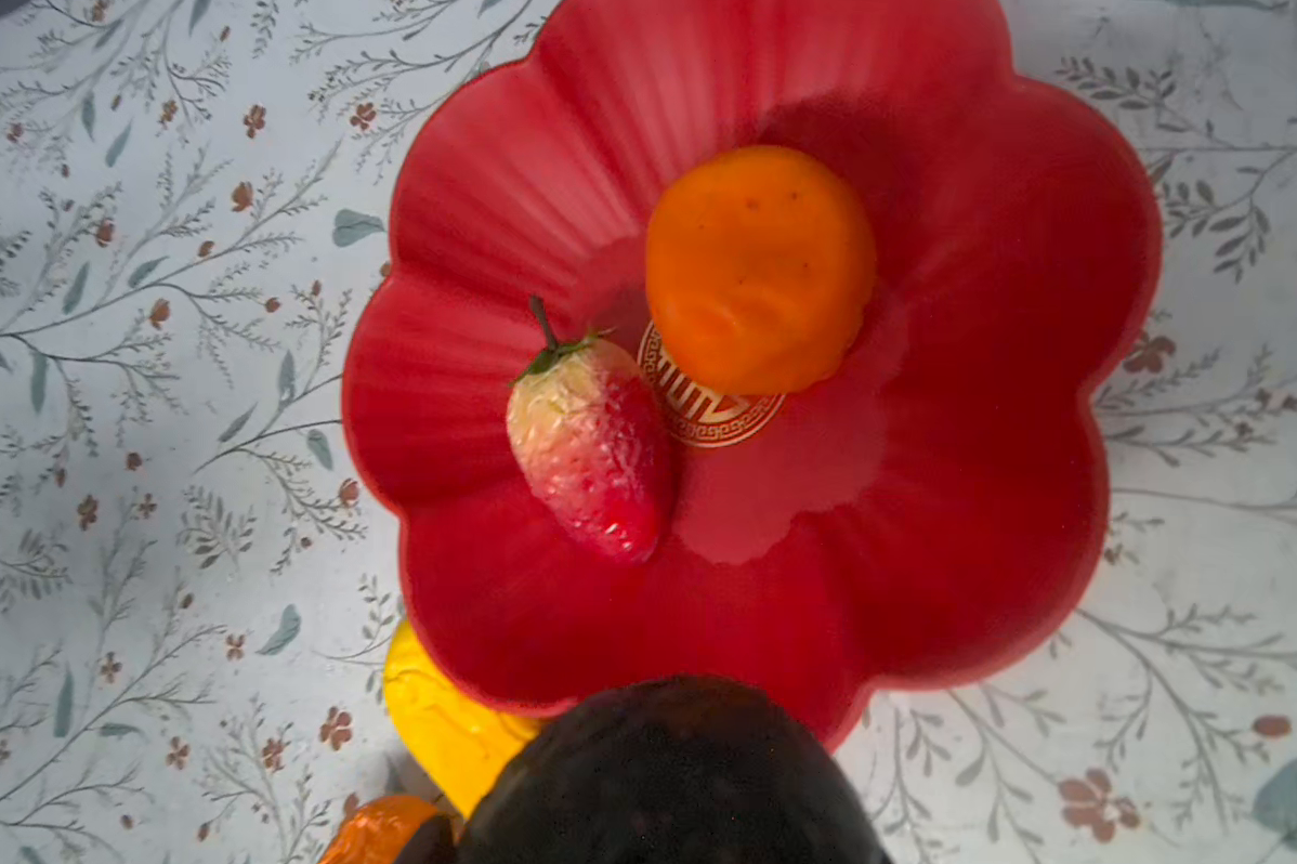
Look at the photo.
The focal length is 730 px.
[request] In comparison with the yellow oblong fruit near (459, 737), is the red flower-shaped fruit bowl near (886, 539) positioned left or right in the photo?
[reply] right
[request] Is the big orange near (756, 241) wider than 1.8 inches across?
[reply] yes
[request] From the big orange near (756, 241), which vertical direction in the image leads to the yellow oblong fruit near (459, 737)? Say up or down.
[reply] down
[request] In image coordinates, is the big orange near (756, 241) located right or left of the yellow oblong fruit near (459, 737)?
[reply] right
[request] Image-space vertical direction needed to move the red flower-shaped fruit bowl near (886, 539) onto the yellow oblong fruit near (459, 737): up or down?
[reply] down
